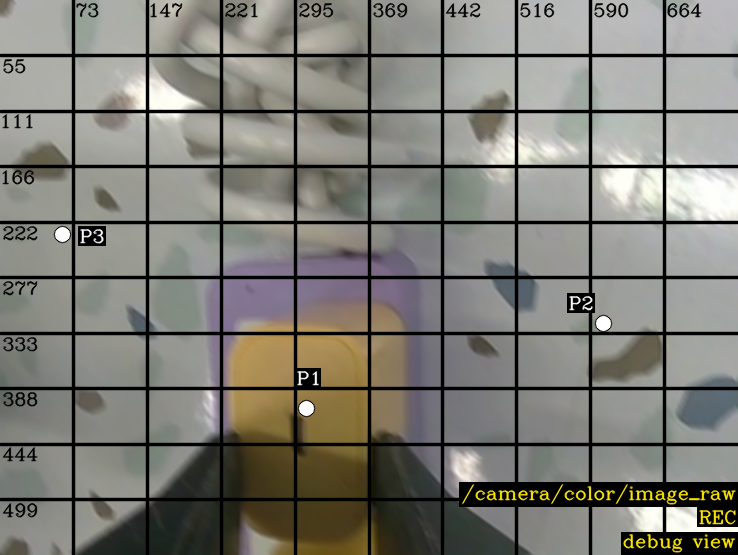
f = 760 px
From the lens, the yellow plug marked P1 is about 0.139 meters away.
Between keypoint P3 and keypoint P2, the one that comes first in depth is keypoint P2.
